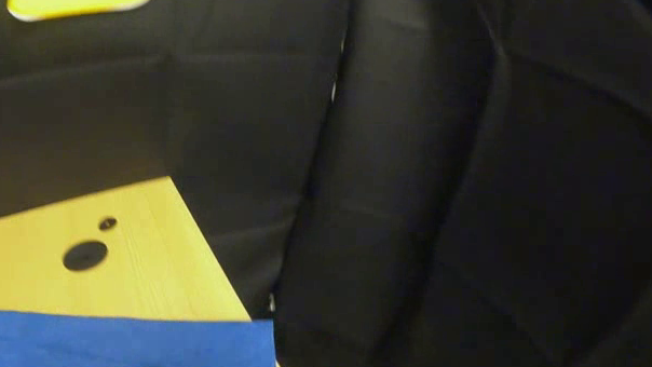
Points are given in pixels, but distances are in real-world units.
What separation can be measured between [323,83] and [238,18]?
7.88 inches

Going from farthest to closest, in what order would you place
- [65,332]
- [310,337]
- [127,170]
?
[310,337], [127,170], [65,332]

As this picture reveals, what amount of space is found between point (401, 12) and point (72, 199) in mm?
622

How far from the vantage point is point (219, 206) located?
1.955ft

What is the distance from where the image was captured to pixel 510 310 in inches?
17.73

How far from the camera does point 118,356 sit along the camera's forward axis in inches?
7.92

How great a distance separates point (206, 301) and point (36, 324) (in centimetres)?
17.0

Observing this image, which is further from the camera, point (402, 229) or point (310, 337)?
point (310, 337)

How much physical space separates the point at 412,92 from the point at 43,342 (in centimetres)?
60.7

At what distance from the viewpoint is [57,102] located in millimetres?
334

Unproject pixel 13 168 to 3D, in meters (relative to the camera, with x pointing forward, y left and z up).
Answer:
(0.331, 0.415, 0.047)

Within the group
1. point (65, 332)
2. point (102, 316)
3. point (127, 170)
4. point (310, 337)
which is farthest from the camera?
point (310, 337)

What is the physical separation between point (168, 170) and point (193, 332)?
33.9 cm

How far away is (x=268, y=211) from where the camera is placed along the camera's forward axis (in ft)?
2.208

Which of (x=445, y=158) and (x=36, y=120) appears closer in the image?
(x=36, y=120)

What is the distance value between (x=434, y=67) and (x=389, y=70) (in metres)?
0.078

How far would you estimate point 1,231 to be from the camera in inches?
12.66

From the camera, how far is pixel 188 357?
219 millimetres

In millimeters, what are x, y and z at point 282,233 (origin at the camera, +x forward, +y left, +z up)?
(731, 93, -122)

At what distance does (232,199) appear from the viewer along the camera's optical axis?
60.5 cm

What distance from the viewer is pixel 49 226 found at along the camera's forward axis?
1.159 ft

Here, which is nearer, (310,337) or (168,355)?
(168,355)

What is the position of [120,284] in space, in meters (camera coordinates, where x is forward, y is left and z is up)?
(0.290, 0.206, -0.114)
